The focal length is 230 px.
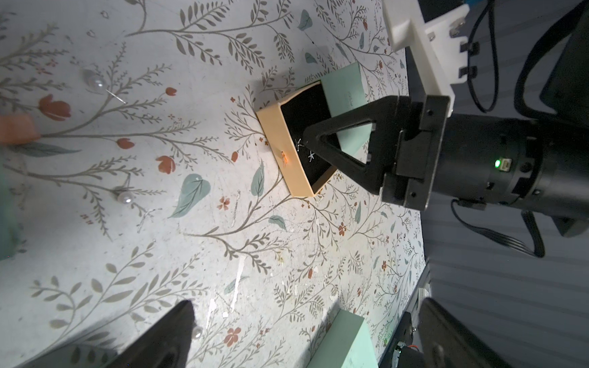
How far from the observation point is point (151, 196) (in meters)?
0.149

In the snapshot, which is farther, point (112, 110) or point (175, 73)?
point (175, 73)

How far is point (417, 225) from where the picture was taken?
0.570 m

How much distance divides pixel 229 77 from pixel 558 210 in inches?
9.36

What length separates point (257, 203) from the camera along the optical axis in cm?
21.0

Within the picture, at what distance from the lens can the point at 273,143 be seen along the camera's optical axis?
21.5cm

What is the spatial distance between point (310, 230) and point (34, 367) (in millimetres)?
209

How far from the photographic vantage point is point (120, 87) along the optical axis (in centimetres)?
13.8

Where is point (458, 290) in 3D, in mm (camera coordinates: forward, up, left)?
(607, -273, -453)

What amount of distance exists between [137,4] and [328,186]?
229 millimetres

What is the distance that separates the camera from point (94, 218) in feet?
0.425

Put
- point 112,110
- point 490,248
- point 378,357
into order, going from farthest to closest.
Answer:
point 490,248
point 378,357
point 112,110

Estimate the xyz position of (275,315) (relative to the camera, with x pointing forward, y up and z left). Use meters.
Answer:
(0.222, -0.119, 0.018)

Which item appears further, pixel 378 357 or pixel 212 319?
pixel 378 357

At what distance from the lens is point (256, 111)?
0.207m

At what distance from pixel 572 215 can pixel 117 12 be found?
0.289 meters

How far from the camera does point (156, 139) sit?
151 millimetres

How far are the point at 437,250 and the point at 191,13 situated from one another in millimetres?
715

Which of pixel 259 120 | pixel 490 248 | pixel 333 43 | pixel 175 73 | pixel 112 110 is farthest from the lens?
pixel 490 248

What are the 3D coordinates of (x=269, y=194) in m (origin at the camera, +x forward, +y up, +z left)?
(0.220, -0.009, 0.023)

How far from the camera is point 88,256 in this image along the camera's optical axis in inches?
5.01

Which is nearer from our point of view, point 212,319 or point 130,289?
point 130,289

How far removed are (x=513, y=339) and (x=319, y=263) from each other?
2.148 ft
